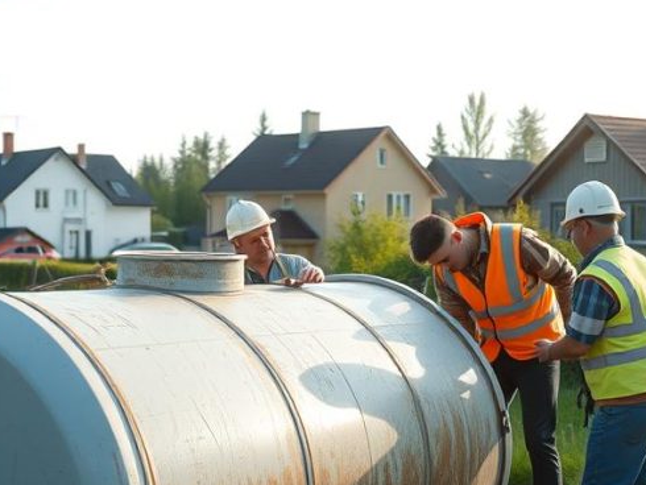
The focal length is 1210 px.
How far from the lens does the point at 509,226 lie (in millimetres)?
6744

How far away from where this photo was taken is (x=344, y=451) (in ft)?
16.5

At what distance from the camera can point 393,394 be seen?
5520 millimetres

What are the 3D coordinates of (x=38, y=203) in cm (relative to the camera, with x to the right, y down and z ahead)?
(-1606, -220, 6825)

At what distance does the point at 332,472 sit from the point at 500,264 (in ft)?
7.06

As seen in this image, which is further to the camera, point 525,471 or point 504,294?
point 525,471

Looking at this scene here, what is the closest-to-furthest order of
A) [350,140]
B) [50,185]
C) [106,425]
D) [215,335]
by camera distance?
1. [106,425]
2. [215,335]
3. [350,140]
4. [50,185]

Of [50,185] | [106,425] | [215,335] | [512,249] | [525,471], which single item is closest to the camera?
[106,425]

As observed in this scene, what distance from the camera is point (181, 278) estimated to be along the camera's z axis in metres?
5.51

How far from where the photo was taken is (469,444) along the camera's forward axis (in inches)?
236

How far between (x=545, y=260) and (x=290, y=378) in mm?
2226

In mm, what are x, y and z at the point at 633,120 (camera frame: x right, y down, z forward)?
(10140, -3965, 40141)

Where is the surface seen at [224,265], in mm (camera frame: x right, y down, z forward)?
(-458, 108, 5627)

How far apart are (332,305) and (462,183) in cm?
6087

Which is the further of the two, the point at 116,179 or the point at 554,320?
the point at 116,179

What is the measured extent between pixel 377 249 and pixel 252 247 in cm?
2210

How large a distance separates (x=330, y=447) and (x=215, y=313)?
77 centimetres

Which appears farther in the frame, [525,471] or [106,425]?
[525,471]

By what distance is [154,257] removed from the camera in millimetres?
5508

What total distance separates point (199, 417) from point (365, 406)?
1075 mm

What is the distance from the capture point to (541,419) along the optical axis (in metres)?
6.92

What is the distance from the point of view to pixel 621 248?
6307mm

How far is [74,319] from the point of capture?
4561 mm
